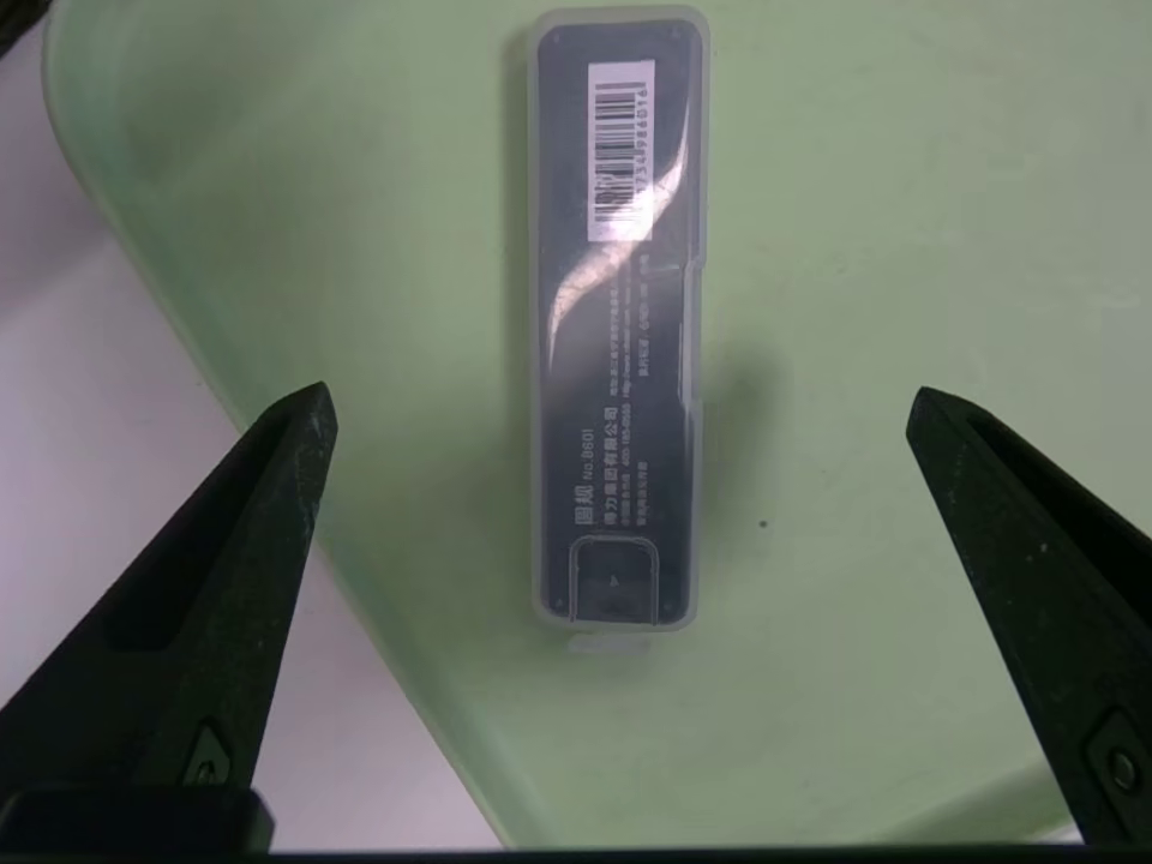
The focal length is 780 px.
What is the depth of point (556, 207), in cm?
15.6
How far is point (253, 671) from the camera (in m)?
0.088
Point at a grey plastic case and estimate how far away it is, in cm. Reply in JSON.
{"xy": [619, 58], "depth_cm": 15.0}
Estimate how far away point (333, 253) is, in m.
0.177
